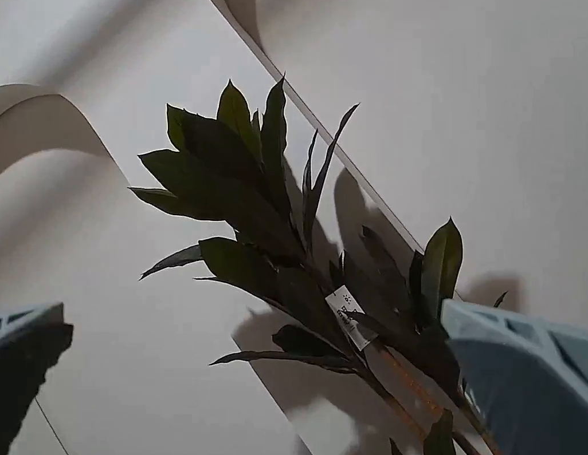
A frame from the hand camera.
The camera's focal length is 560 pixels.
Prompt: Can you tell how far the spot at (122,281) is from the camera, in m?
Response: It's roughly 1.712 m from the lens.

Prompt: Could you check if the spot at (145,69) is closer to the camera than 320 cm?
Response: yes

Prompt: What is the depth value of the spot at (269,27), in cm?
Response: Estimated at 158.4 cm.

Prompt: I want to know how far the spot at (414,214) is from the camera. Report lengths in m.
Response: 1.498 m or so.

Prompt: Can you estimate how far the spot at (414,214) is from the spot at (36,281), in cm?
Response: 122.6 cm

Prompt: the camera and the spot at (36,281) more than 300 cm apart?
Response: no

